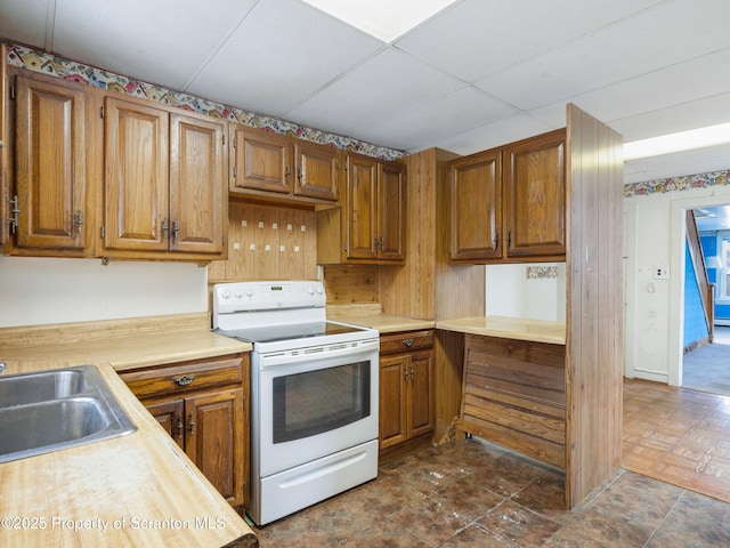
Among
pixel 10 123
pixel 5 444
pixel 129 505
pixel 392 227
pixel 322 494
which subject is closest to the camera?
pixel 129 505

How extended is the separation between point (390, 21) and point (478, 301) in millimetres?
2188

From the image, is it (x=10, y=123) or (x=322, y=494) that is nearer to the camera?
(x=10, y=123)

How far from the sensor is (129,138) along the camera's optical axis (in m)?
1.98

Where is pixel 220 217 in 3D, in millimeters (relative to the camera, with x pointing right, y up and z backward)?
(-812, 318, -2252)

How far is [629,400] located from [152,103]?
4673 millimetres

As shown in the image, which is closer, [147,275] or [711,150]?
[147,275]

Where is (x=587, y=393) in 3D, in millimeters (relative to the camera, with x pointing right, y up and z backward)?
(1258, -672, -2258)

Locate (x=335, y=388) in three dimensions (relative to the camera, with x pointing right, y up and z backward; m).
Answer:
(-0.17, -0.65, -2.28)

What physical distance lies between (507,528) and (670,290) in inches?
147

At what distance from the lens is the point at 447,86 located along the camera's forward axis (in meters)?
2.36

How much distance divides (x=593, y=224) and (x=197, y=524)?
2398 millimetres

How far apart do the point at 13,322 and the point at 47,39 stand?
136 centimetres

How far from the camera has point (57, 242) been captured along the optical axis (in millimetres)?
1798

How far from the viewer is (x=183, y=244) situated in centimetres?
213

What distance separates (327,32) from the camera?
184cm

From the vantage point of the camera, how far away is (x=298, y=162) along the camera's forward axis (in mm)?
2592

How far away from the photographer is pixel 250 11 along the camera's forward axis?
169cm

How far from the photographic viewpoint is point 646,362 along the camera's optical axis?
4.62 metres

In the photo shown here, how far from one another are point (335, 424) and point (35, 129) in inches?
79.4

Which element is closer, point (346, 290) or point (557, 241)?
point (557, 241)

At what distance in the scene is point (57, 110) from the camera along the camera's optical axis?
1.79 metres

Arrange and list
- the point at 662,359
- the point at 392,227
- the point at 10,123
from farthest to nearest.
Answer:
the point at 662,359, the point at 392,227, the point at 10,123
